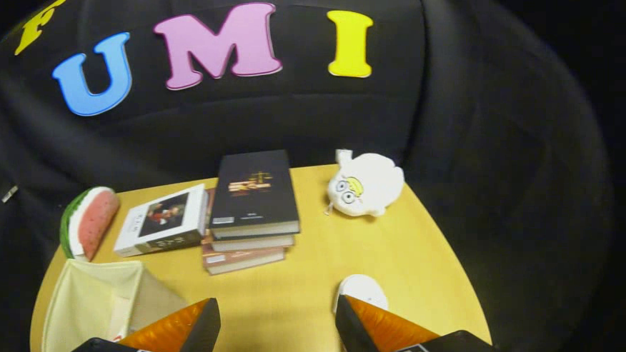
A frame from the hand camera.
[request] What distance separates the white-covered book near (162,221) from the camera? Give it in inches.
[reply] Around 17.6 in.
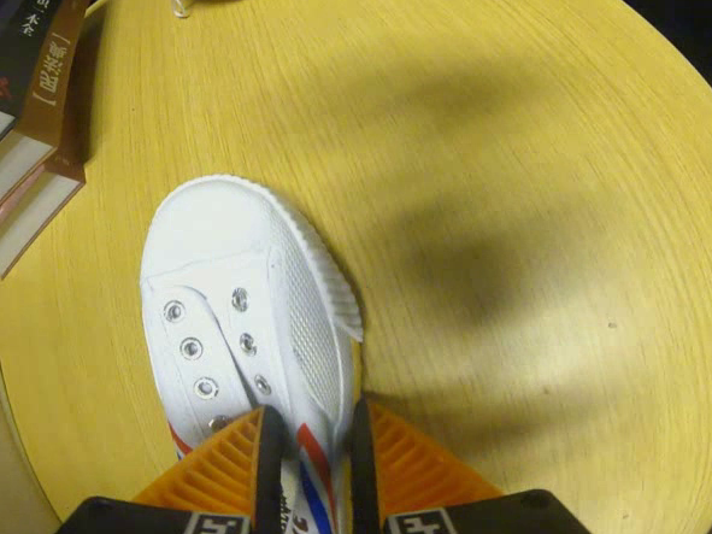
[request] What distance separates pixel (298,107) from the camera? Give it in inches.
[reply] Around 7.4 in.
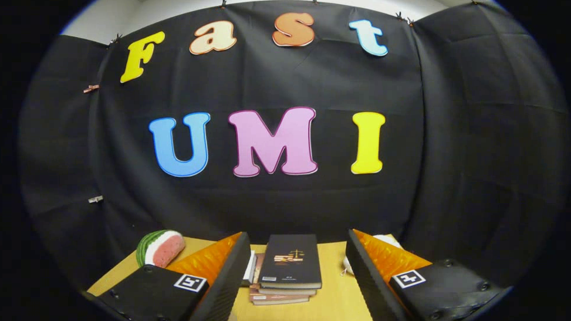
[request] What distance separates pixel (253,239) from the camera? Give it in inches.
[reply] Around 33.5 in.
